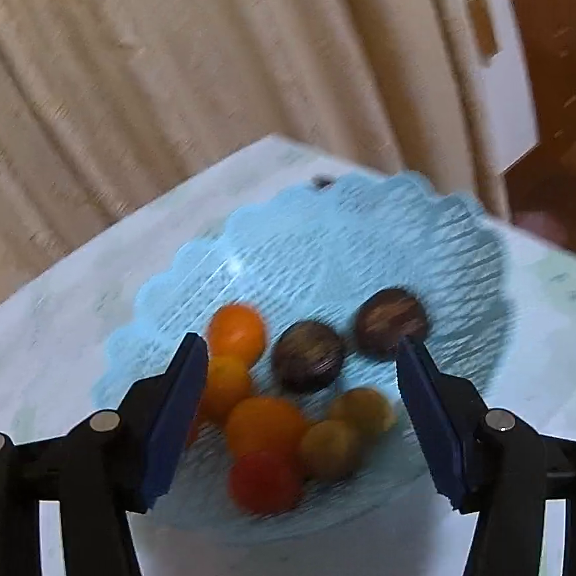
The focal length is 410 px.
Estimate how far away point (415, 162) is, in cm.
90.3
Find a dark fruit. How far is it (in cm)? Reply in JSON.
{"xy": [308, 354], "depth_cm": 19.3}
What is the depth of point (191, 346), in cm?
10.7
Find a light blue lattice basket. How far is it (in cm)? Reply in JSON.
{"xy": [311, 252], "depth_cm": 26.9}
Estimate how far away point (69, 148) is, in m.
0.57
